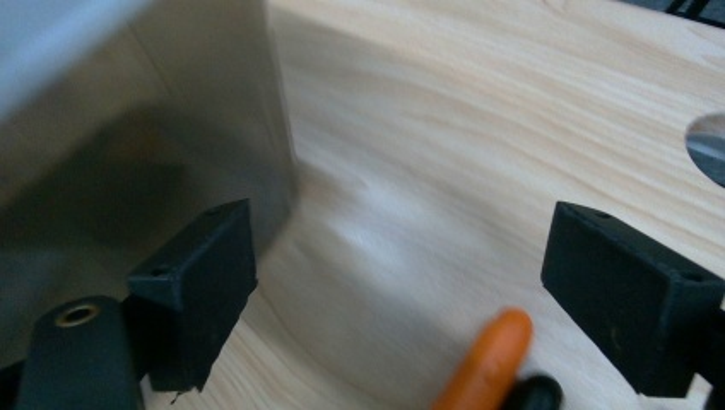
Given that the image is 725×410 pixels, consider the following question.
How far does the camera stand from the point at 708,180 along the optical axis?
0.163 m

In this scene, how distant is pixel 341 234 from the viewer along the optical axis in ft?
0.529

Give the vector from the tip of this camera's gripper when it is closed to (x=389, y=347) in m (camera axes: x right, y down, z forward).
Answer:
(0.001, 0.047, 0.026)

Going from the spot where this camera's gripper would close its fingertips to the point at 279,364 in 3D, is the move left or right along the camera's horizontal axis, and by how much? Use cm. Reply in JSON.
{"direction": "left", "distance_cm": 3.9}

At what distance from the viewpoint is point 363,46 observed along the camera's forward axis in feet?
0.714

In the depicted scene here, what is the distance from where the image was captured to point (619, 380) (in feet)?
0.422

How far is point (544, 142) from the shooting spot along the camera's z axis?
17.8 centimetres

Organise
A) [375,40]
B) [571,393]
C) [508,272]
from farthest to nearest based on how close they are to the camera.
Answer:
[375,40]
[508,272]
[571,393]

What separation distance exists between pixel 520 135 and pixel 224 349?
0.532 ft

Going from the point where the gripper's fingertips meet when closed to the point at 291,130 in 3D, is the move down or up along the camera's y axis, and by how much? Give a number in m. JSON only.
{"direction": "up", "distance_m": 0.044}

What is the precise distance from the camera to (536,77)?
198 millimetres

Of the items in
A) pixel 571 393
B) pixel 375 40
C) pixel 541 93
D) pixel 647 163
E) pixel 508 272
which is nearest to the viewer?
pixel 571 393

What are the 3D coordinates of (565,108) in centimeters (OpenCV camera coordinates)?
(10.3, -4.9, 18.7)

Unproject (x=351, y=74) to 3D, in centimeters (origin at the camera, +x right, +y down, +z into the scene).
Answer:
(-0.6, -7.3, 20.8)

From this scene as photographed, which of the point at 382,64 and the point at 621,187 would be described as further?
the point at 382,64

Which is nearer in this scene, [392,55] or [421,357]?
[421,357]

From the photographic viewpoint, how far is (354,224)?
0.535 ft

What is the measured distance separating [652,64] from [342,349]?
217 mm

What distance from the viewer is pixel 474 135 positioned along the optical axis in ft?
0.598

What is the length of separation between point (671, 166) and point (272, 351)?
0.626 feet

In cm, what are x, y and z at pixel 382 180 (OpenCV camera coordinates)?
(0.9, -1.1, 17.3)

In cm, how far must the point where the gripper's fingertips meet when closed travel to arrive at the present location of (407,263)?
4.6

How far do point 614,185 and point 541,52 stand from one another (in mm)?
89

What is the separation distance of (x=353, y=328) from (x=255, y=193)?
76 mm

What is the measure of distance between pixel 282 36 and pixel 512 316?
200mm

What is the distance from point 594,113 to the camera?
0.185 m

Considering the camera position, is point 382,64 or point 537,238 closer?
point 537,238
